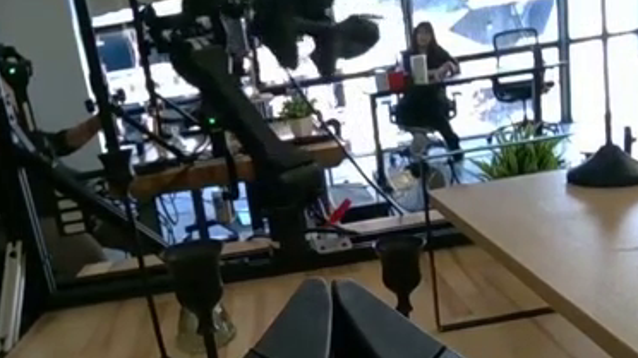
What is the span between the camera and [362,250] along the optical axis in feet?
2.554

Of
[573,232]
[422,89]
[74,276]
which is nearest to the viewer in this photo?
[573,232]

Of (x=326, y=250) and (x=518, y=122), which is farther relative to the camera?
(x=518, y=122)

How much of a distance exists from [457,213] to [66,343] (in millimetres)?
486

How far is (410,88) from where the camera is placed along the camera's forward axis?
4082mm

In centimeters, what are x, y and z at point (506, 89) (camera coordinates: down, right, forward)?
(-66.1, 139.8, 429.0)

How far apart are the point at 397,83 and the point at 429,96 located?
0.255 meters

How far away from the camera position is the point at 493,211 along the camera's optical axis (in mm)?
451

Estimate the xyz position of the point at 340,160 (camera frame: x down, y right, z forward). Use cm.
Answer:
(-5.9, 6.7, 183.4)

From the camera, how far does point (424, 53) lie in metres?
4.236

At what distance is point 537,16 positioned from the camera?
4220mm

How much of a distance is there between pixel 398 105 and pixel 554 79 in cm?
121.6

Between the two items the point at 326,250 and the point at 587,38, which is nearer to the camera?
the point at 326,250

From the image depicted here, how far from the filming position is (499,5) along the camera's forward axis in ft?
13.828

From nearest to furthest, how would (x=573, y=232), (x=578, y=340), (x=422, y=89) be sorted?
1. (x=573, y=232)
2. (x=578, y=340)
3. (x=422, y=89)

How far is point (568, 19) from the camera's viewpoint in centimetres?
422.6

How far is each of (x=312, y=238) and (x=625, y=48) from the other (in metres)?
3.684

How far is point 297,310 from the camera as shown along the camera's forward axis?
8.8 centimetres

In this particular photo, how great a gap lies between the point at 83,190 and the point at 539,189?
0.571 meters

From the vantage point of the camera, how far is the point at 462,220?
0.442 meters

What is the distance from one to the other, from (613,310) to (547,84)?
4.385 m

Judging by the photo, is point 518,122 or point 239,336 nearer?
point 239,336

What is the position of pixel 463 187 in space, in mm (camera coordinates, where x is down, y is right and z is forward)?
(9, 136, 535)
